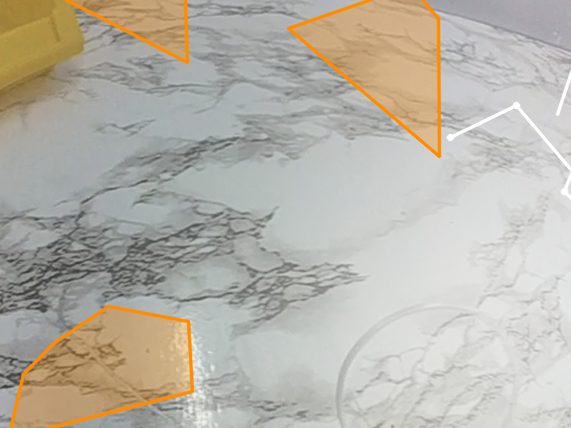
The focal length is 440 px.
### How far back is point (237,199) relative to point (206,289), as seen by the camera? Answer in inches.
around 1.3 in

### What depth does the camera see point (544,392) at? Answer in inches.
around 8.0 in

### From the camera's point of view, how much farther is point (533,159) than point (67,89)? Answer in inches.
around 3.3 in

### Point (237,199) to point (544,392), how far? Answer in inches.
around 7.9 in

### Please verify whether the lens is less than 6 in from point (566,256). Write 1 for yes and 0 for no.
0

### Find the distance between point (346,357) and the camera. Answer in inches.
around 7.6 in

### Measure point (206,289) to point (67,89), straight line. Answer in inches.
around 6.3 in

